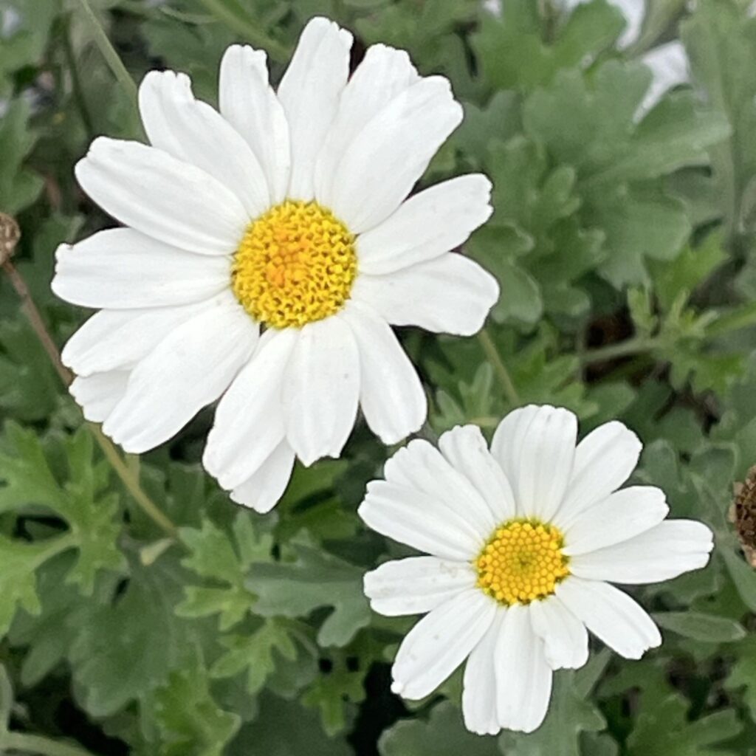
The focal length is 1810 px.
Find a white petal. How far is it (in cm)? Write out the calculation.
Pixel: (313, 97)
Edges: (294, 198), (325, 18)
Size in the image = √((325 - 294)² + (198 - 18)²) = 183 px
True size ≈ 2.0 cm
Distance from the camera = focal length × true size / size in the image = 1810 × 2.0 / 183 = 19.8 cm
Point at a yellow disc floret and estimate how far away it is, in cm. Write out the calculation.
Pixel: (294, 264)
Edges: (251, 314), (336, 218)
Size in the image = √((336 - 251)² + (314 - 218)²) = 128 px
True size ≈ 1.4 cm
Distance from the camera = focal length × true size / size in the image = 1810 × 1.4 / 128 = 19.8 cm
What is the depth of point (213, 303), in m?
0.203
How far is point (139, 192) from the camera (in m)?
0.197
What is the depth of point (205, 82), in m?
0.258
